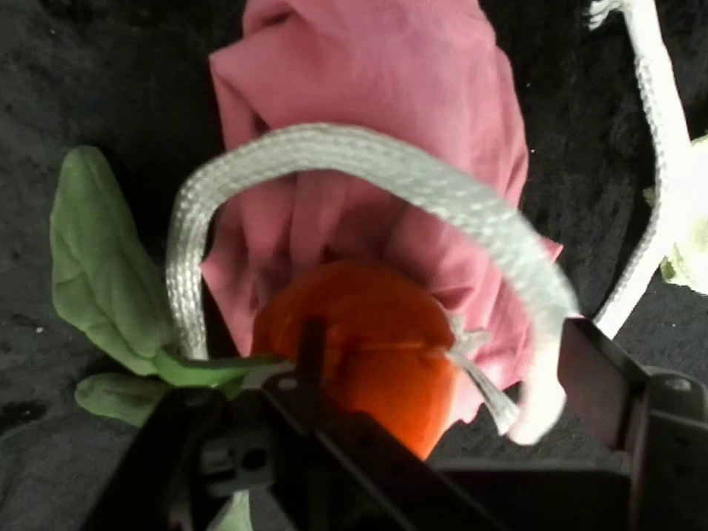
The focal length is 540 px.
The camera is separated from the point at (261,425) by 11.2cm.
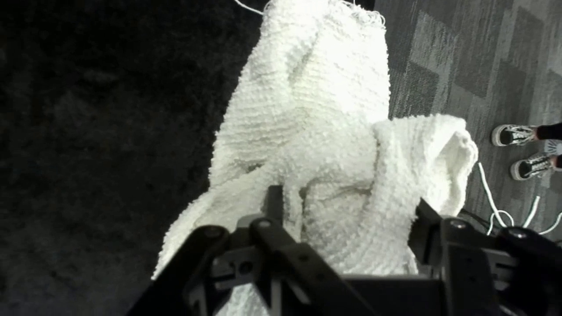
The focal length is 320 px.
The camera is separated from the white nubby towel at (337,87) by 20.7cm.
